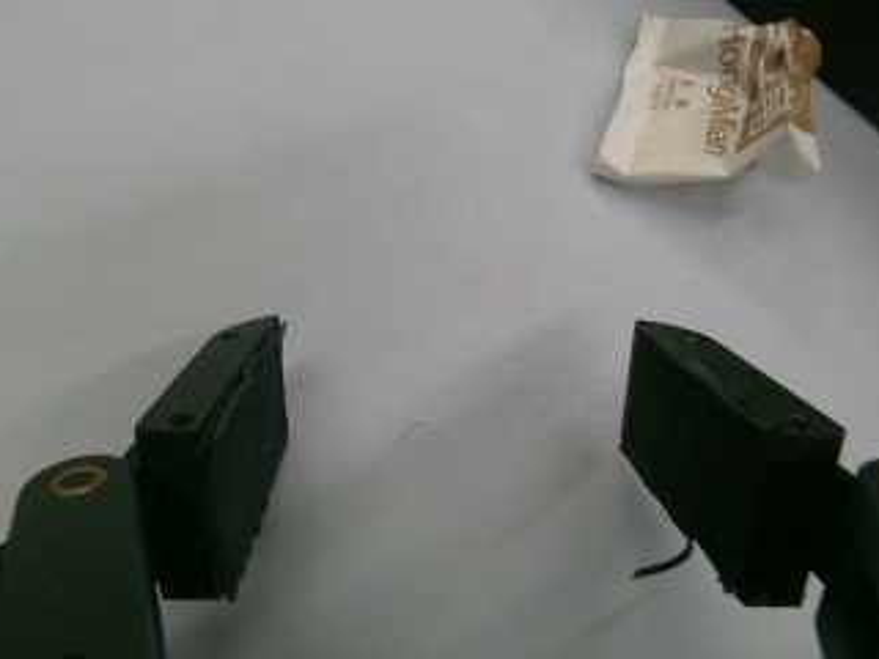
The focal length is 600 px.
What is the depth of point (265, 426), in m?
0.083
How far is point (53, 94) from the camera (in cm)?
13.3
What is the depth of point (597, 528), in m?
0.106
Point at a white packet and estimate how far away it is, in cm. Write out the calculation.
Pixel: (712, 113)
Edges: (622, 100), (808, 100)
Size in the image = 808 − 622 = 186 px
Physical size ≈ 4.0 cm
Distance from the camera = focal length × physical size / size in the image = 600 × 4.0 / 186 = 12.9 cm
